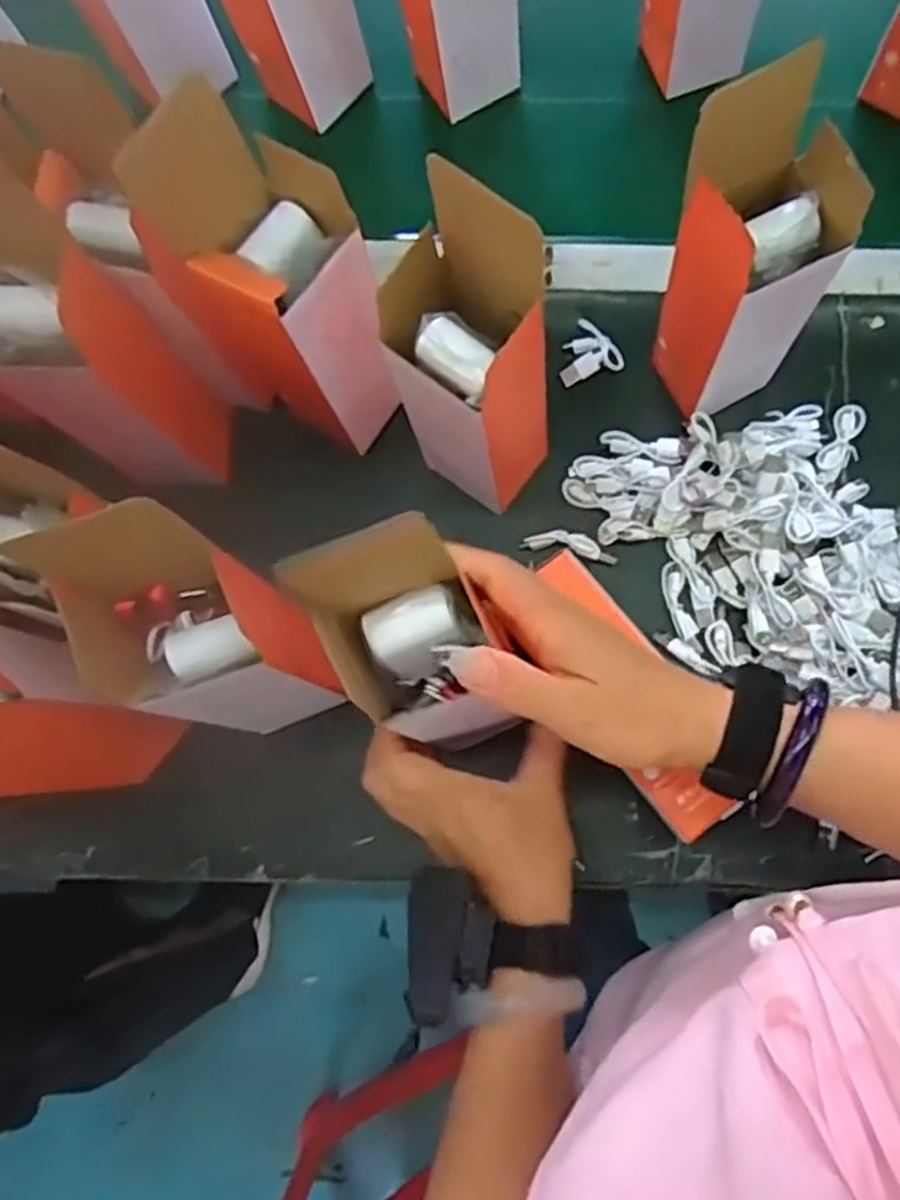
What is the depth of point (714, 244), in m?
0.427
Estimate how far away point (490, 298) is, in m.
0.405
